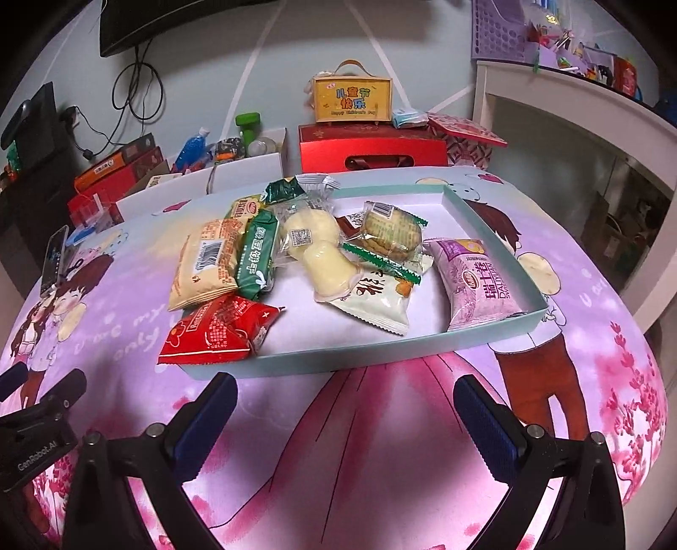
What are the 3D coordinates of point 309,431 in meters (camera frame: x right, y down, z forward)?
(-0.021, 0.083, 0.146)

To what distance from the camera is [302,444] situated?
0.460 feet

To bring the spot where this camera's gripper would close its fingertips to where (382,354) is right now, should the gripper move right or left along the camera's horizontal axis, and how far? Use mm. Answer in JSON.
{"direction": "right", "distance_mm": 25}

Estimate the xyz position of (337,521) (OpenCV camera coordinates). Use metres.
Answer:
(-0.003, 0.124, 0.105)

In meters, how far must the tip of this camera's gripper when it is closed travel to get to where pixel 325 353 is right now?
0.032

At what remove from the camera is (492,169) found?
0.792 meters

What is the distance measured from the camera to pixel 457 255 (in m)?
0.196

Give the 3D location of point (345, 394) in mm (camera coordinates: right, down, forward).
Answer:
(2, 63, 163)

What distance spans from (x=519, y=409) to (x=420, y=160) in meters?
0.524

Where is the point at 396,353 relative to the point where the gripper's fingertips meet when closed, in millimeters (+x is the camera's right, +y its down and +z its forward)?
(35, -1, 38)

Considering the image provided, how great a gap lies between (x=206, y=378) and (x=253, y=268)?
9.2 cm

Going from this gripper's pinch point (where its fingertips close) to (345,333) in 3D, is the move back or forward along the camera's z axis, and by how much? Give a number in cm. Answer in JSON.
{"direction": "forward", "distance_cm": 6.5}

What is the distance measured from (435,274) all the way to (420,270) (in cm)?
2.6

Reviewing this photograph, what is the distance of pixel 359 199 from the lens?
320 mm

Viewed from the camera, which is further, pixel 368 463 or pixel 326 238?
pixel 326 238

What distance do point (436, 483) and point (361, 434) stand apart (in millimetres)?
56

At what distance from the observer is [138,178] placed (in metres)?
0.481

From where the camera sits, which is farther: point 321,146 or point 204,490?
point 321,146

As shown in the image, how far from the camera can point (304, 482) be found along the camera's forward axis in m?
0.123

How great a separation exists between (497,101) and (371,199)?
0.800 metres

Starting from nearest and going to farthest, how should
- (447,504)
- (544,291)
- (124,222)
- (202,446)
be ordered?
(202,446)
(447,504)
(544,291)
(124,222)

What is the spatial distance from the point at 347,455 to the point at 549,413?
0.482 ft

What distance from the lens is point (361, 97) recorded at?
20.28 inches

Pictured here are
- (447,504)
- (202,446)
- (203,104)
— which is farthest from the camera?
(203,104)

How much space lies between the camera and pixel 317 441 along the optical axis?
0.142m

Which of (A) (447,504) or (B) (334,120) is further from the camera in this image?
(B) (334,120)

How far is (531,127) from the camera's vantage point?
0.649 m
